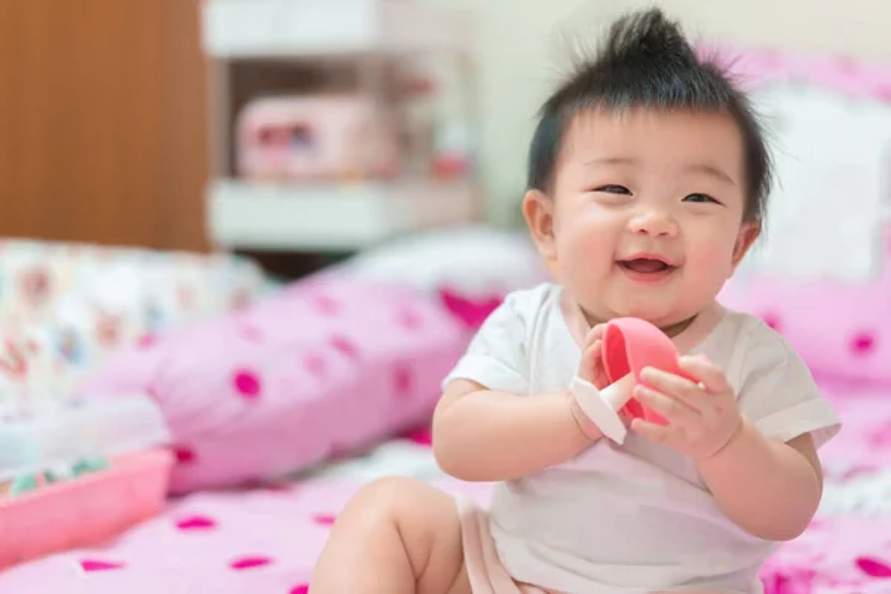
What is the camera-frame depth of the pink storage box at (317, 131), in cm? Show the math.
Opposite edges: (236, 138), (396, 135)
Physical size across the line of sight: about 19.7 cm
Apparent size = sqrt((396 - 236)^2 + (138 - 135)^2) = 160 px
Focal length: about 2110 px
Distance from the camera = focal length * physical size / apparent size = 2110 * 19.7 / 160 = 259.8 cm
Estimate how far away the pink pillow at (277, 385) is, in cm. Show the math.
Opposite edges: (87, 389), (467, 332)
Physical size across the line of sight: about 29.4 cm
Apparent size = sqrt((467 - 87)^2 + (389 - 332)^2) = 384 px
Distance from the camera = focal length * physical size / apparent size = 2110 * 29.4 / 384 = 161.5 cm
